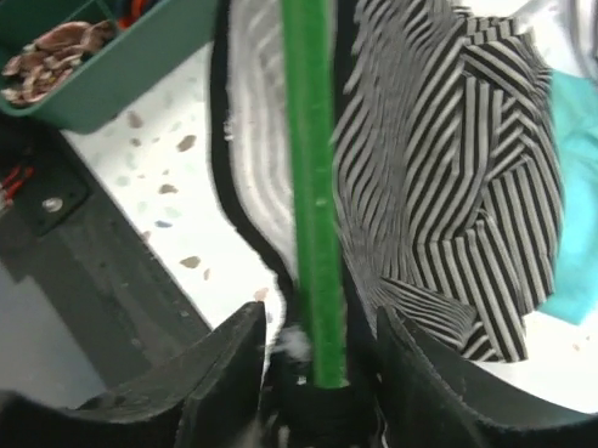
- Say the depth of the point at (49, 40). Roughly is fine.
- Close to 43cm.
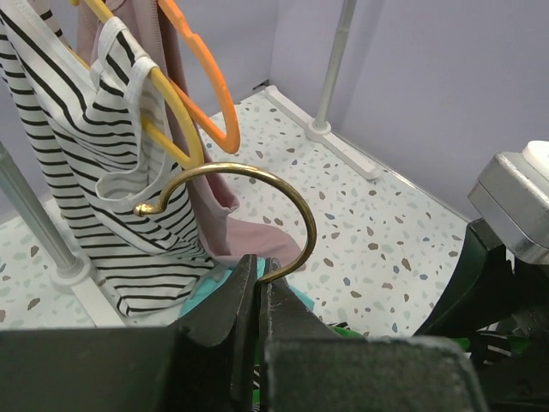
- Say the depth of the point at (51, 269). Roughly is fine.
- Close to 49cm.
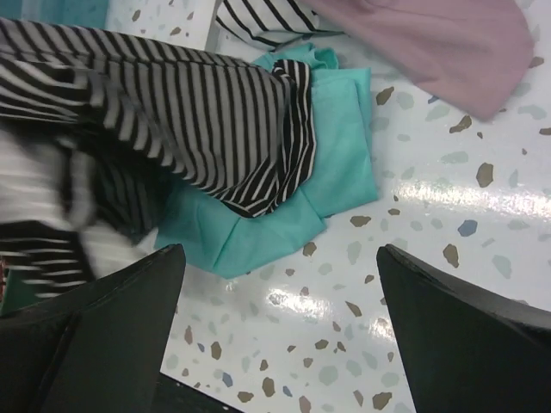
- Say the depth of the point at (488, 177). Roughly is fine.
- Close to 28cm.
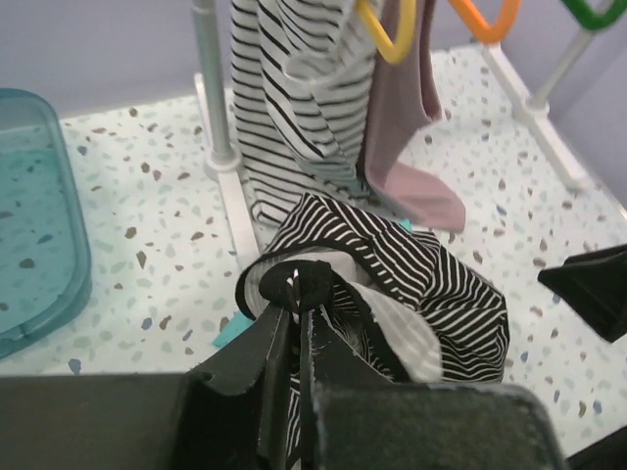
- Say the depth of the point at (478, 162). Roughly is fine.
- Close to 66cm.
